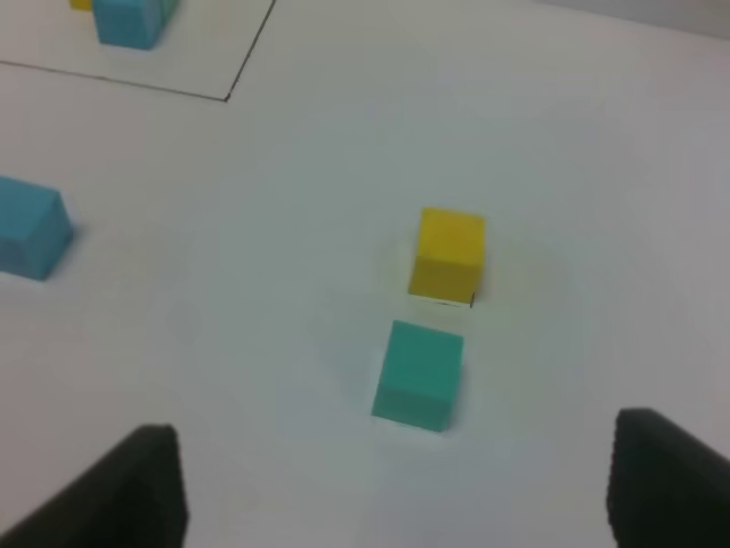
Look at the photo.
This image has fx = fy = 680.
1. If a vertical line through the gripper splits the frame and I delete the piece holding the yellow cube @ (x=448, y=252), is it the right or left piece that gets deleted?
right
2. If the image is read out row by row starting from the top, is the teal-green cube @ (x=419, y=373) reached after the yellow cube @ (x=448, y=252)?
yes
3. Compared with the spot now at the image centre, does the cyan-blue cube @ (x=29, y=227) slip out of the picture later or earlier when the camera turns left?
later
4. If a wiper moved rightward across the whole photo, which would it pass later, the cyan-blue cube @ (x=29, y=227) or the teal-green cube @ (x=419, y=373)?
the teal-green cube
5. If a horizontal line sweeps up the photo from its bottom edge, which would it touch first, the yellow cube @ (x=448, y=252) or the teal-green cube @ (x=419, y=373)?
the teal-green cube
